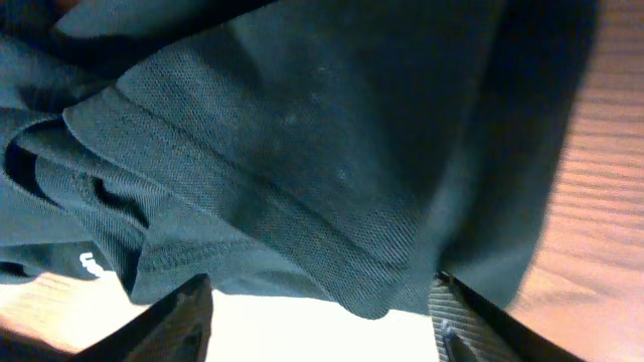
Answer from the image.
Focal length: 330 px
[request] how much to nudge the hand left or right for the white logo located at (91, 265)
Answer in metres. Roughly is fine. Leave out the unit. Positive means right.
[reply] -0.14
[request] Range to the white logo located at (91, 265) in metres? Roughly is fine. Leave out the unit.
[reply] 0.20
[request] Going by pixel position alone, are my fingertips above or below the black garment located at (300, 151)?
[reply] below
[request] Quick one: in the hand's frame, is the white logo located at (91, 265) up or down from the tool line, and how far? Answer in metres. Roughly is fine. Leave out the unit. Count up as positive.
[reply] -0.06
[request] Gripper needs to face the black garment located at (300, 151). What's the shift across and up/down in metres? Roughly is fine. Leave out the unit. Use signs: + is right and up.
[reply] (-0.01, 0.04)
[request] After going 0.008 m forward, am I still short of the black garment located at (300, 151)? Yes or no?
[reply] yes
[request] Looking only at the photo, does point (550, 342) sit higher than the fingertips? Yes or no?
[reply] no
